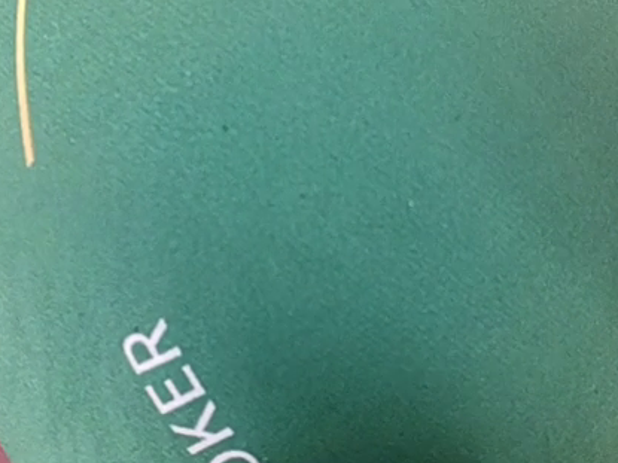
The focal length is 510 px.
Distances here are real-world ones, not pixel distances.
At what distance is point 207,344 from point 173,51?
52mm

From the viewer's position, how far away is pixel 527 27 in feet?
0.265

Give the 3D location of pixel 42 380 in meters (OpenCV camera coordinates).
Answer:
(-0.055, 0.029, 0.090)

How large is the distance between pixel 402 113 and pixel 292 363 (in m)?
0.048

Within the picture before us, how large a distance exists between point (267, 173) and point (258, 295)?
21 millimetres

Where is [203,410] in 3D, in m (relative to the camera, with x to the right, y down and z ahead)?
(-0.020, 0.033, 0.089)

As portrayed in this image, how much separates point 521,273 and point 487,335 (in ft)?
0.043

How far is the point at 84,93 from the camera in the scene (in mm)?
85

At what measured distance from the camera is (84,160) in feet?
0.282

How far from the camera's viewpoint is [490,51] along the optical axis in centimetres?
8.1

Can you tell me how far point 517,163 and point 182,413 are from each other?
0.251ft

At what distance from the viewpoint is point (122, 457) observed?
0.091m

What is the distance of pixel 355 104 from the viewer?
0.273ft

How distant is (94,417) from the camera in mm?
91

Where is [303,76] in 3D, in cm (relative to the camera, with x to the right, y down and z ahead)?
(-0.1, -2.6, 8.3)

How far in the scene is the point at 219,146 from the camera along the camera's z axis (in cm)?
8.5

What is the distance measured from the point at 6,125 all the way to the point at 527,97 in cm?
9.8

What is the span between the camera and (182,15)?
0.083m
